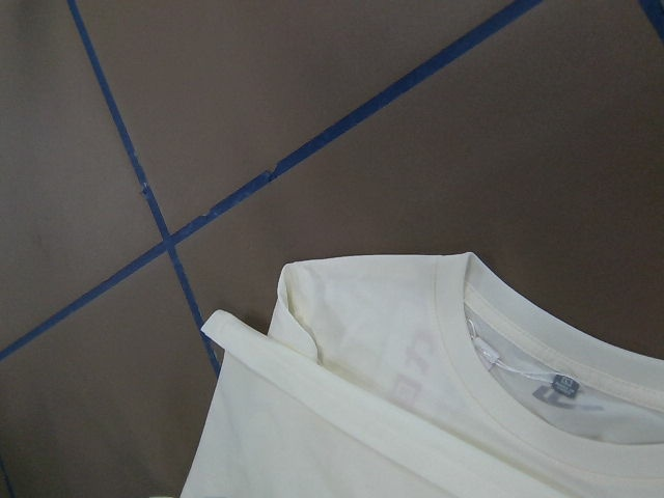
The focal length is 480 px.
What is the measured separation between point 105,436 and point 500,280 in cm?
42.7

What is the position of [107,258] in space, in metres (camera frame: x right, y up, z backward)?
(-0.223, -0.011, -0.474)

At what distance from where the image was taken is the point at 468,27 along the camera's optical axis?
1.010ft

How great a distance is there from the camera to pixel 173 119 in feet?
1.394

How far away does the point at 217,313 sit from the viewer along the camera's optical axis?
405 millimetres

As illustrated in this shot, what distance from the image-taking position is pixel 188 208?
0.422 meters

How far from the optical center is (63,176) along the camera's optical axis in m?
0.498

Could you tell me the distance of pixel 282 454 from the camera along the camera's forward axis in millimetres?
385

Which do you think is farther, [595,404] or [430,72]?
[430,72]

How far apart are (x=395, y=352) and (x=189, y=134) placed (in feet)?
0.834

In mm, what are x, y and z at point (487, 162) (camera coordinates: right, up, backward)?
(99, 55, -308)

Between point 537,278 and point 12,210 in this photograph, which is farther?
point 12,210

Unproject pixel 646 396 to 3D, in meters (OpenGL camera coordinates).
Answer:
(0.177, -0.084, -0.270)

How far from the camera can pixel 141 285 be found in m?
0.454

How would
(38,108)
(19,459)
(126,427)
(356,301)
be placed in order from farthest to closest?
(19,459), (38,108), (126,427), (356,301)

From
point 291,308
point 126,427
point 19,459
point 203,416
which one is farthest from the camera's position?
point 19,459

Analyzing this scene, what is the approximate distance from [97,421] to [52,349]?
0.318 feet

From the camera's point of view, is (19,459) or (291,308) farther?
(19,459)

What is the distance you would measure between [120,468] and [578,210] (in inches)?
18.96

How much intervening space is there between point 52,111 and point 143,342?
0.862 ft

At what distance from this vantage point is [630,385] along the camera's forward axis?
0.896 ft

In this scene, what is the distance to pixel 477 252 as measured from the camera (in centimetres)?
31.4

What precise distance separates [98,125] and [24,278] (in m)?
0.207
